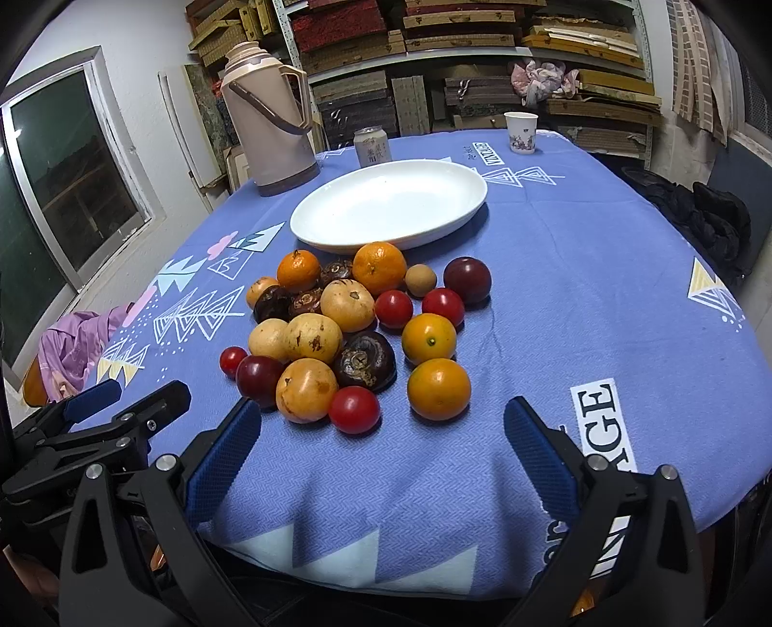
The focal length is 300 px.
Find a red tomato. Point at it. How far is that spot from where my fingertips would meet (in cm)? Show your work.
Where the fingertips would meet: pixel (383, 399), depth ≈ 12.9 cm
Red tomato: pixel (354, 408), depth ≈ 16.8 cm
Forward = object depth - fingertip depth = 16.8 - 12.9 = 3.9 cm
Right of the fingertips ≈ -1.7 cm
Down from the fingertips ≈ 1.7 cm
Total distance = sqrt(forward^2 + right^2 + down^2) = sqrt(3.9^2 + (-1.7)^2 + 1.7^2) = 4.6 cm
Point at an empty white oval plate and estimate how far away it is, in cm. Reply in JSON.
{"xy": [391, 201], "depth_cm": 39.8}
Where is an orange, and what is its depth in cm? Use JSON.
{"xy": [439, 388], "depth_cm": 15.8}
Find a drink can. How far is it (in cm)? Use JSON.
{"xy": [370, 145], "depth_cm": 48.3}
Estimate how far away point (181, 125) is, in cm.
109.4
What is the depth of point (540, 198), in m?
0.345
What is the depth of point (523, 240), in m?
0.287
